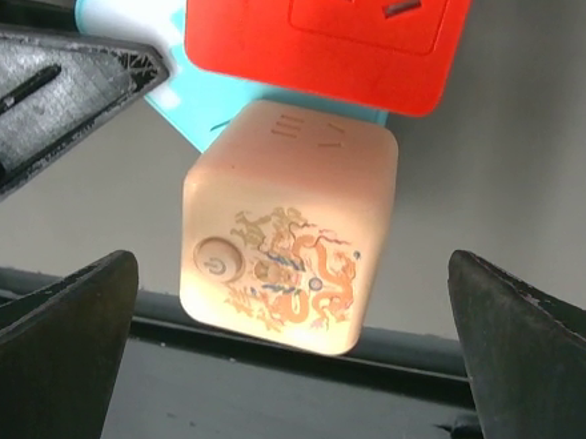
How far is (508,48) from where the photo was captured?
0.573ft

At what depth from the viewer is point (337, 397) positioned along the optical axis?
292 millimetres

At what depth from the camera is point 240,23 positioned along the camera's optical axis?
11.3 cm

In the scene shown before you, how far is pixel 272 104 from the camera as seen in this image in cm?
17.5

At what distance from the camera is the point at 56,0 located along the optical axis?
250 mm

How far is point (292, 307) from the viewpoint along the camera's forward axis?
0.149 metres

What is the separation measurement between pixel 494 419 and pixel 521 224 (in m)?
0.107

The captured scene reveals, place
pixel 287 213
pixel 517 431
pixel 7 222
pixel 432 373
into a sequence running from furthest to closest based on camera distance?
pixel 7 222, pixel 432 373, pixel 287 213, pixel 517 431

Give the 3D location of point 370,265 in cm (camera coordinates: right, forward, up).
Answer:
(2.0, 13.6, -1.2)

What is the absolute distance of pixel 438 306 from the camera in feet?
0.779

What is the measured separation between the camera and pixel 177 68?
18.5 centimetres

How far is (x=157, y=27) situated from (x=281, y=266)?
0.320ft

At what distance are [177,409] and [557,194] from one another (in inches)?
11.19

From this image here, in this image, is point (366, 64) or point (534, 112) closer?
point (366, 64)

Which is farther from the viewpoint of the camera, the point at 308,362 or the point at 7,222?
the point at 7,222

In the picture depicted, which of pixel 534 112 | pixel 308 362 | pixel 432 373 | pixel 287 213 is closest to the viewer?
pixel 287 213

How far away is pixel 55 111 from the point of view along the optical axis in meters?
0.182

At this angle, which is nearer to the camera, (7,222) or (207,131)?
(207,131)

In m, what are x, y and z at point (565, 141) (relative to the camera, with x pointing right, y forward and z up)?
(0.097, 0.181, 0.028)

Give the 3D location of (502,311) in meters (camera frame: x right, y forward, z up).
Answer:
(0.044, 0.110, -0.019)

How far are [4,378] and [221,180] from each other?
0.234 ft

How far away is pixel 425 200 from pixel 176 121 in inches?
4.14
